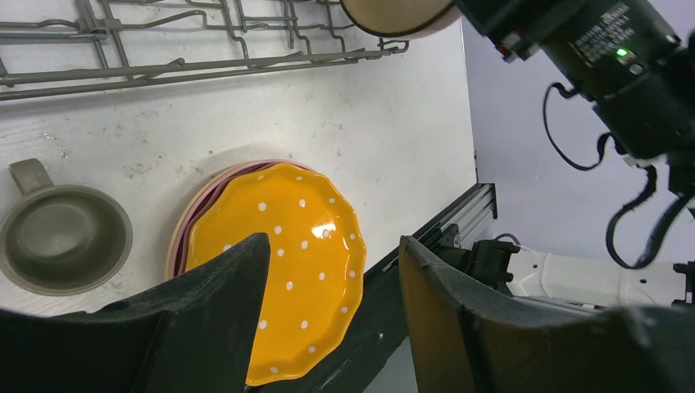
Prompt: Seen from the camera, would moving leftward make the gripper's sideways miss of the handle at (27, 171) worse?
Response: No.

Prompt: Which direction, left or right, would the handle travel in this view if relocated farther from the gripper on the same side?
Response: Left.

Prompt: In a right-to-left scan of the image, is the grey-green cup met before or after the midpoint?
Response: After.

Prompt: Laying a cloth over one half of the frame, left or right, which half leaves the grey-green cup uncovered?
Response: Right.

